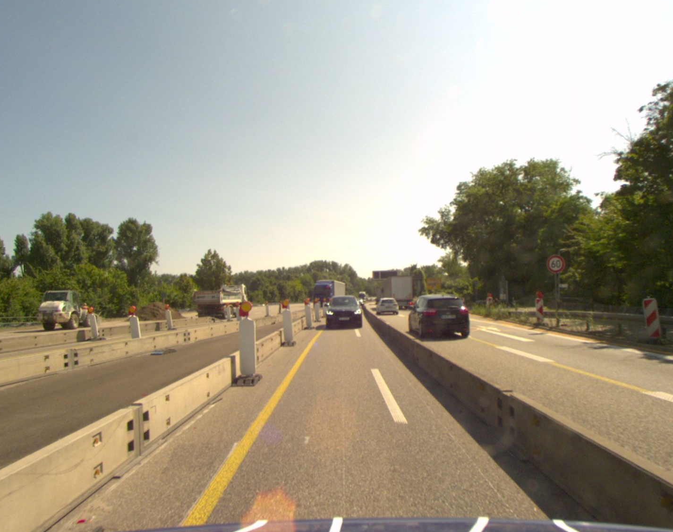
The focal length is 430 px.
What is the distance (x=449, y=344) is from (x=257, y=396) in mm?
8981

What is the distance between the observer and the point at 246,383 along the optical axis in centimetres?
804

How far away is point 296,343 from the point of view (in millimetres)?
15825

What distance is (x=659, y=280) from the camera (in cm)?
1926

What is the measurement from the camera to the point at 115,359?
39.7ft

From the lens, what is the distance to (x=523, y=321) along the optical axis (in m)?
20.7

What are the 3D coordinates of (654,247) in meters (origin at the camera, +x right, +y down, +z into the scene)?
(14.05, -0.74, 19.02)

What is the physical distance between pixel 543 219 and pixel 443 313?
36.3m

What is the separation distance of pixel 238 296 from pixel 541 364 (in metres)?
34.8

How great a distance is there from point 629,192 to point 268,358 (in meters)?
17.4

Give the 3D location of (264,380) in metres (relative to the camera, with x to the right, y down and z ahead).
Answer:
(-1.50, 2.42, 8.85)

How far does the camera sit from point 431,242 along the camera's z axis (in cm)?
6816

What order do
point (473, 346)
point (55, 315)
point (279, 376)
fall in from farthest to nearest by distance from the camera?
point (55, 315)
point (473, 346)
point (279, 376)

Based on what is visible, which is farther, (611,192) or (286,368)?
(611,192)

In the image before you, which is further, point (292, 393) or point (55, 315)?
point (55, 315)

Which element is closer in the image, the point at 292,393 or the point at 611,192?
the point at 292,393

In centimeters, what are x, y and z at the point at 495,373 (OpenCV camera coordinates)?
(345, 234, 910)

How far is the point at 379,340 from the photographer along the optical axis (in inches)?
654

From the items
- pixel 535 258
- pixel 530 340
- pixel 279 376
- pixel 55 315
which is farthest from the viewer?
pixel 535 258

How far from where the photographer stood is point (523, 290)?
4498 cm

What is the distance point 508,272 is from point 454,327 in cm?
3521

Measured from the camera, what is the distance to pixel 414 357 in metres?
9.67

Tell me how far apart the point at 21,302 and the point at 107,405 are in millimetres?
45619
